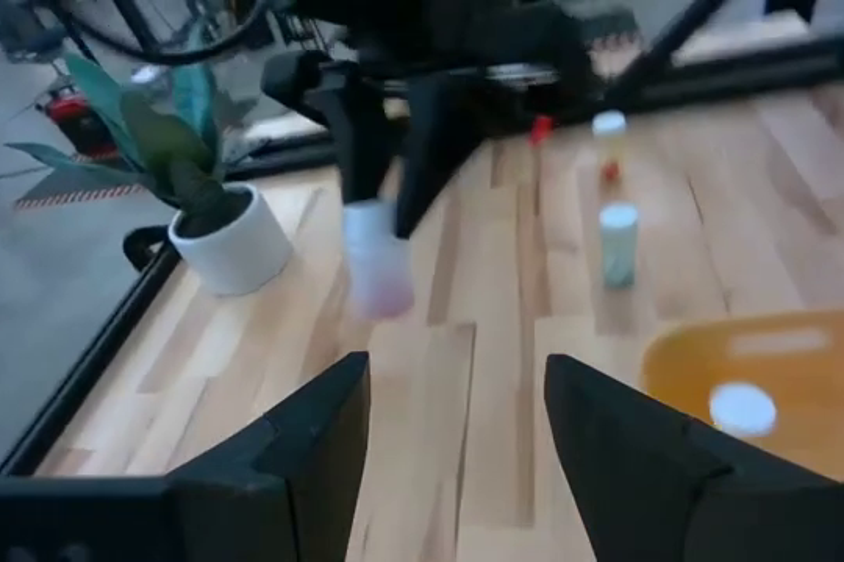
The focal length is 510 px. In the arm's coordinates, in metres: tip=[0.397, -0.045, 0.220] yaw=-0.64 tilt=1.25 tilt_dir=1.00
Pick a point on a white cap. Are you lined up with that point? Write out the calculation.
White cap: pixel (741, 405)
Spot straight below the gripper: below the picture
Offset right in the picture ≈ 0.115 m
Offset up in the picture ≈ 0.075 m
Picture right, in the arm's axes = (cos(yaw), sin(yaw)) = (cos(-0.64), sin(-0.64)) = (0.802, -0.597)
Picture up, in the arm's axes = (-sin(yaw), cos(yaw)) = (0.597, 0.802)
Move = offset right × picture right + offset up × picture up = 0.115 × (0.802, -0.597) + 0.075 × (0.597, 0.802) = (0.137, -0.009) m
Goal = tip + move = (0.397, -0.045) + (0.137, -0.009) = (0.534, -0.054) m
Distance to move = √(0.137² + (-0.009)²) = 0.137 m
Lined up (within 0.02 m)? 0.137 ≥ 0.02, so no
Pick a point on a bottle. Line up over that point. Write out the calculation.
Bottle: pixel (375, 250)
Spot straight below the gripper: below the picture
Offset right in the picture ≈ -0.043 m
Offset up in the picture ≈ 0.140 m
Picture right, in the arm's axes = (cos(yaw), sin(yaw)) = (cos(-0.64), sin(-0.64)) = (0.802, -0.597)
Picture up, in the arm's axes = (-sin(yaw), cos(yaw)) = (0.597, 0.802)
Move = offset right × picture right + offset up × picture up = -0.043 × (0.802, -0.597) + 0.140 × (0.597, 0.802) = (0.049, 0.138) m
Goal = tip + move = (0.397, -0.045) + (0.049, 0.138) = (0.446, 0.093) m
Distance to move = √(0.049² + 0.138²) = 0.146 m
Lined up before moving (within 0.02 m)? 0.146 ≥ 0.02, so no
